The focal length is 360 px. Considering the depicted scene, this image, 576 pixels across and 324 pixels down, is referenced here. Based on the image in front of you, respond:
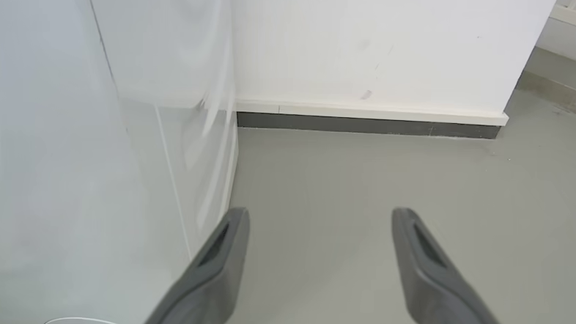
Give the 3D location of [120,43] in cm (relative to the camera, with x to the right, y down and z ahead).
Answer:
(-10.0, -7.1, 23.2)

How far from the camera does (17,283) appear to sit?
1.166 ft

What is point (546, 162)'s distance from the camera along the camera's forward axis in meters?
0.892

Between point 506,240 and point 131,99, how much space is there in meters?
0.721

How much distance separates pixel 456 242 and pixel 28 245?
667mm

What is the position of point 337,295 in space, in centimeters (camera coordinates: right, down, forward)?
(8.1, 22.2, 58.2)

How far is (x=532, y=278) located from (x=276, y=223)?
1.604 ft

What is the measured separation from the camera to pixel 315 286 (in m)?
0.595

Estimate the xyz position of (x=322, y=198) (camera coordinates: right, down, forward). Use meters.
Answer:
(0.073, 0.077, 0.765)

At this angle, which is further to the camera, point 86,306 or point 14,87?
point 86,306

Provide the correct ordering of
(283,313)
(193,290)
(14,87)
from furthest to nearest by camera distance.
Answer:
(283,313), (14,87), (193,290)

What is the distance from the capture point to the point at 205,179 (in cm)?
50.6

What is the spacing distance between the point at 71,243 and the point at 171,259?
0.272 feet

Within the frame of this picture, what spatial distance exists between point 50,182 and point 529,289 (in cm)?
71.9

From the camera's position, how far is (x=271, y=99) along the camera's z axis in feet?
3.024

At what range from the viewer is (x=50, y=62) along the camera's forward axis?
214mm

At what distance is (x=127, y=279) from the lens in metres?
0.351

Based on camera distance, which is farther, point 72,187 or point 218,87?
point 218,87

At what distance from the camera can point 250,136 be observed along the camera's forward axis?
93.3 centimetres

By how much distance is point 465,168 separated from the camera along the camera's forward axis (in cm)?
85.9

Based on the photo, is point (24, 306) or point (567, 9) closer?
point (24, 306)

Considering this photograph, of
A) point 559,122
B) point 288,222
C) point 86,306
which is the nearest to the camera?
point 86,306

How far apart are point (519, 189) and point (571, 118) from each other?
479mm
